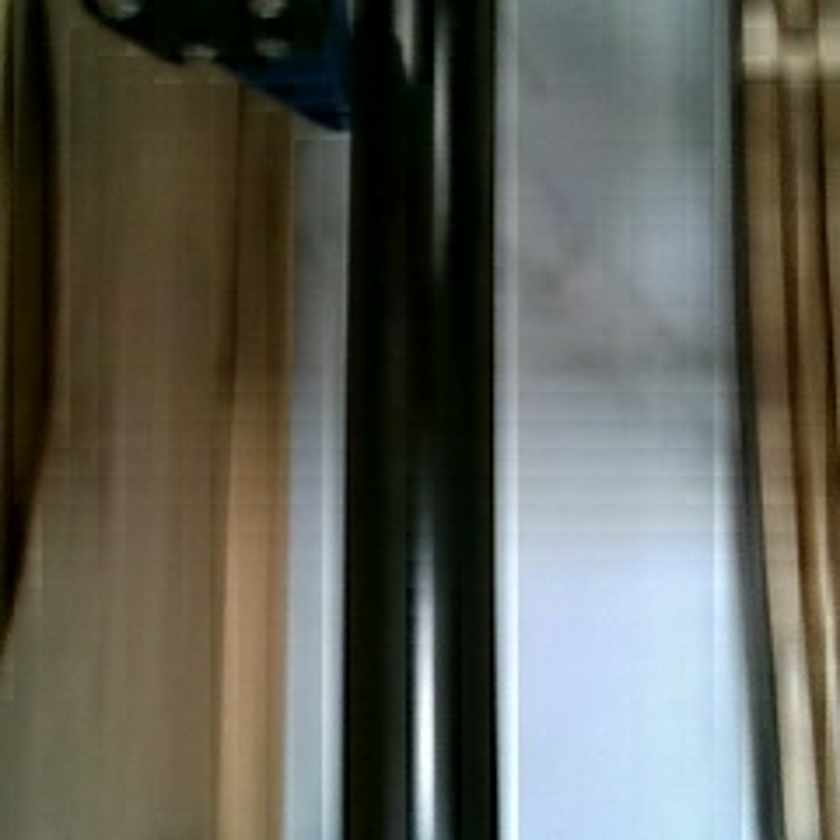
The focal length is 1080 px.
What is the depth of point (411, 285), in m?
0.147
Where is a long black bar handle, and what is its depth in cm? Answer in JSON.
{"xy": [421, 365], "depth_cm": 14.6}
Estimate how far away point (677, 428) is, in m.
0.227
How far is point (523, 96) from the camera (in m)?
0.245
